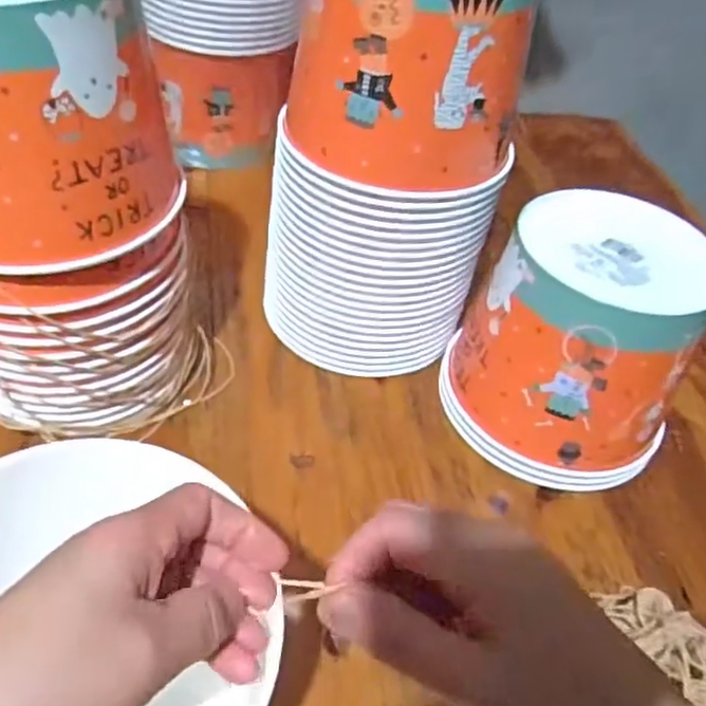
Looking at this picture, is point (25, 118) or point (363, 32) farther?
point (363, 32)

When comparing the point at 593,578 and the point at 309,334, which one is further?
the point at 309,334

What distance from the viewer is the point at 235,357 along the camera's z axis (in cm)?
54.8

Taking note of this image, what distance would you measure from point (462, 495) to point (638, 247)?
0.666 ft

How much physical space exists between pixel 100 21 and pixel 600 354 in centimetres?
33.3

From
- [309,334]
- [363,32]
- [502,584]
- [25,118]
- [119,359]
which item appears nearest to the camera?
[502,584]

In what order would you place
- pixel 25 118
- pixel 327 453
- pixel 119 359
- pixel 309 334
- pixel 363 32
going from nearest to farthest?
pixel 25 118, pixel 363 32, pixel 119 359, pixel 327 453, pixel 309 334

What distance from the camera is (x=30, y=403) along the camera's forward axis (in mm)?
449

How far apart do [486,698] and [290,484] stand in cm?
25.4

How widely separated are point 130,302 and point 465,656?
11.35 inches

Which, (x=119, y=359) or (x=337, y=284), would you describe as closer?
(x=119, y=359)

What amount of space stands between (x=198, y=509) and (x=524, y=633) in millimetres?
121

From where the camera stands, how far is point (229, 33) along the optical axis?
24.53 inches

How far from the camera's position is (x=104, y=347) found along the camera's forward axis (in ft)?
1.404

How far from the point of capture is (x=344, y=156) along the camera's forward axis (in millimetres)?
430

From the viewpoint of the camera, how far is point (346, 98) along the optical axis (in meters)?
0.411

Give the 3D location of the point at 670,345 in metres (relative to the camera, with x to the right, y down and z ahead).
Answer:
(0.189, -0.005, 0.433)

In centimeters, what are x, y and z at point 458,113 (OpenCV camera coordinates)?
(6.1, -14.1, 41.0)

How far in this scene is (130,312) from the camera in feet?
1.402

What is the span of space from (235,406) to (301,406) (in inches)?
1.97

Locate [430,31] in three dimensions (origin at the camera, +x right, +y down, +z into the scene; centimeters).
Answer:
(4.2, -17.7, 37.9)

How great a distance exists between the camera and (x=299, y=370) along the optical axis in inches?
21.59

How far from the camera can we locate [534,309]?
44.1 centimetres
